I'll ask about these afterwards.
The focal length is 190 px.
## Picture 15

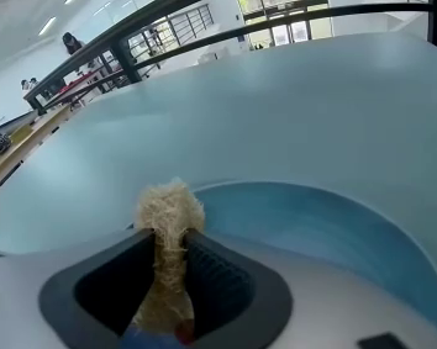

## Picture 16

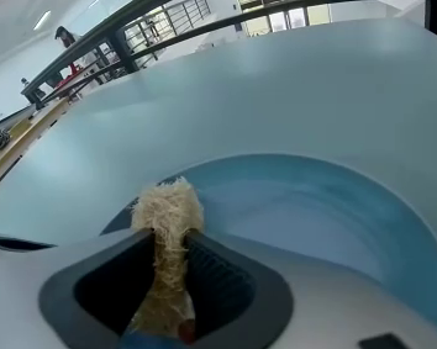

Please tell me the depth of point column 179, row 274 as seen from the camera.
10.6 centimetres from the camera.
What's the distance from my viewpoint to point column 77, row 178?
Somewhere near 25.9 centimetres.
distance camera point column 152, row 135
Looks like 28.1 centimetres.
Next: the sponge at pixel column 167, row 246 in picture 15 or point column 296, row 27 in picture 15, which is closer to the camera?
It's the sponge at pixel column 167, row 246 in picture 15.
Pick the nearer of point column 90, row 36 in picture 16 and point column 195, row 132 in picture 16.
Going with point column 195, row 132 in picture 16.
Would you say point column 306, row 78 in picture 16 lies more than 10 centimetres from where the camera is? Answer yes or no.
Yes
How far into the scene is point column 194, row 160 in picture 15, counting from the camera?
It's roughly 24.1 centimetres from the lens.
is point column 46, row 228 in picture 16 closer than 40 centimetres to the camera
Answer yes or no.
Yes
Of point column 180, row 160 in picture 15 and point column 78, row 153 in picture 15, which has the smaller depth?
Looks like point column 180, row 160 in picture 15.
